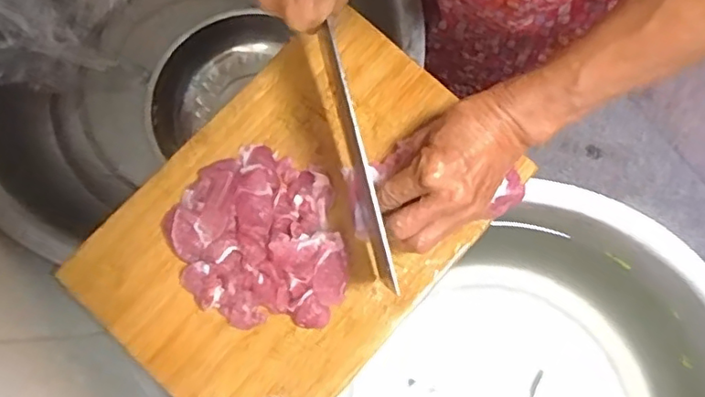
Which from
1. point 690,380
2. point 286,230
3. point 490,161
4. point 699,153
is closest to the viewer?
point 490,161

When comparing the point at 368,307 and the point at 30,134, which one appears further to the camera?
the point at 30,134

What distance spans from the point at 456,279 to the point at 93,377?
33.5 cm

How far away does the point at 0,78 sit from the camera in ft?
1.862

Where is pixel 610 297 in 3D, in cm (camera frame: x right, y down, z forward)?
(23.7, 9.1, 55.4)

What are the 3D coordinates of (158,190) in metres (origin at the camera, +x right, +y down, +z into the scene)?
(-0.156, -0.006, 0.487)

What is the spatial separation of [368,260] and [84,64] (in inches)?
14.59

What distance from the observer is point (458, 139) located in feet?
1.345

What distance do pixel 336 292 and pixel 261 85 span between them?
18.4 cm

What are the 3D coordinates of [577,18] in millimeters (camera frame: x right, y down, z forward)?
(171, -137, 457)

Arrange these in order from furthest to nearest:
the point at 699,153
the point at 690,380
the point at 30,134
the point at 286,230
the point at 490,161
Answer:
the point at 699,153
the point at 30,134
the point at 690,380
the point at 286,230
the point at 490,161

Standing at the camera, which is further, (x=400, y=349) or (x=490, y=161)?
(x=400, y=349)

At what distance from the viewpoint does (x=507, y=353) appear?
0.578 m

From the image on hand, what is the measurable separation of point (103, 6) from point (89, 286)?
33.2 centimetres

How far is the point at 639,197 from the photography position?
113.4 cm

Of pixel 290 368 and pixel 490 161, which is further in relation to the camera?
pixel 290 368

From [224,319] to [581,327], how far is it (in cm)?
33.0

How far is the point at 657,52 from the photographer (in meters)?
0.343

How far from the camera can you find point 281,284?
0.449m

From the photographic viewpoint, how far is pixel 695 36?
1.072 feet

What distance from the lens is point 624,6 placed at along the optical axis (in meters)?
0.353

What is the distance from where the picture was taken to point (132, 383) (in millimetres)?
546

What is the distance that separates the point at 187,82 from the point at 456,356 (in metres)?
0.380
